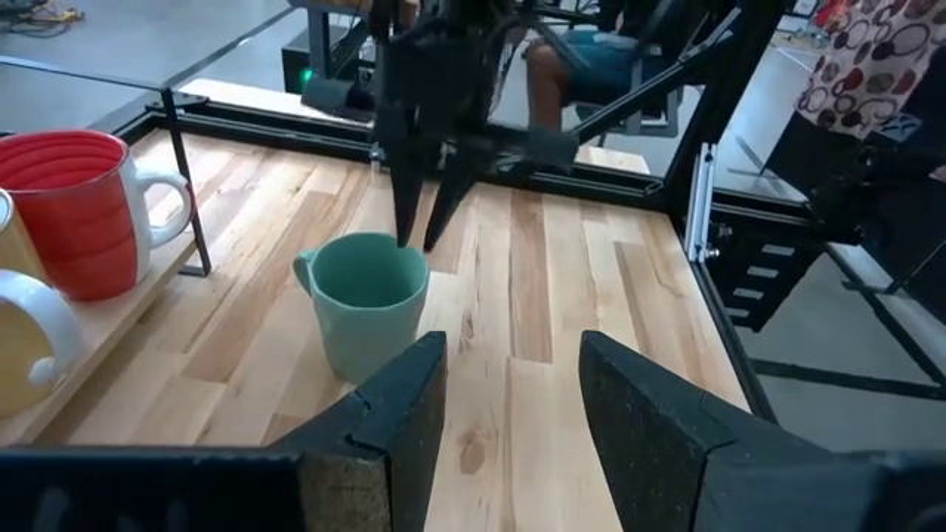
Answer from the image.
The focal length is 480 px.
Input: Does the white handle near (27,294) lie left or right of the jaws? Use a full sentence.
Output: To center on the white handle near (27,294), the arm must translate left.
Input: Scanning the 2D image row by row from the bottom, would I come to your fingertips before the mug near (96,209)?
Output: Yes.
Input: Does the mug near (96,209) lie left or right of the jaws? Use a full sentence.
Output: To center on the mug near (96,209), the arm must translate left.
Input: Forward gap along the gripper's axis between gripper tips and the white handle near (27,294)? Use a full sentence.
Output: Looking down the gripper's axis, the fingertips are behind the white handle near (27,294) by 116 mm.
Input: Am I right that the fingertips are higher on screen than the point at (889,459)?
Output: Yes.
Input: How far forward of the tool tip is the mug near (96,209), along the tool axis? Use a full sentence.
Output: The remaining forward travel before the fingers are even with the mug near (96,209) is 207 mm.
